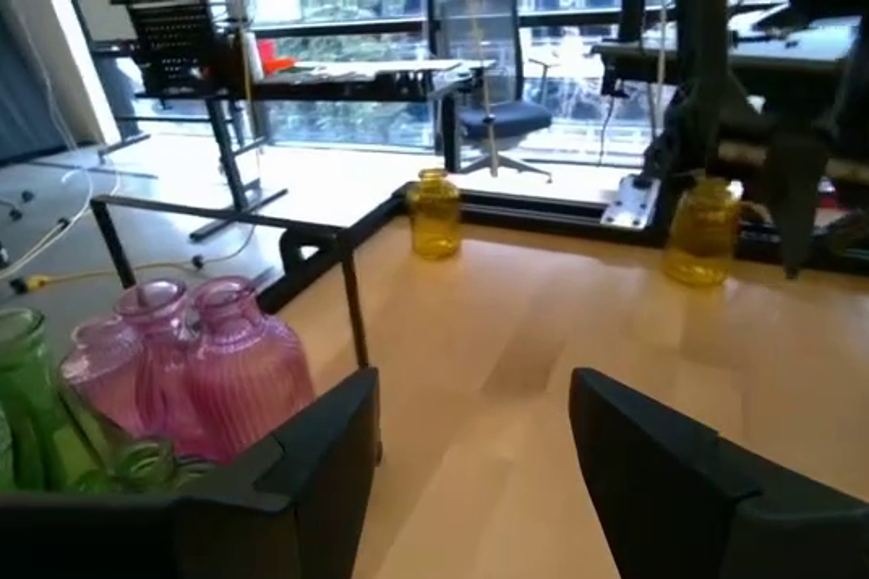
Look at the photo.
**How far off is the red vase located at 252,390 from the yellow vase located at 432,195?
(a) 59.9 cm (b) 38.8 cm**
b

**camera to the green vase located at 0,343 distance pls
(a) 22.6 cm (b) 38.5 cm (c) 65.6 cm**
a

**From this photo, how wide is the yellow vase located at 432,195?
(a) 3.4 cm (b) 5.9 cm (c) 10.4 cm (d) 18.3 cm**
b

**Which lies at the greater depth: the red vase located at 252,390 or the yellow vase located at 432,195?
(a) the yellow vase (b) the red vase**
a

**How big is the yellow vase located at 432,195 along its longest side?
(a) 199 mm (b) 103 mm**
b

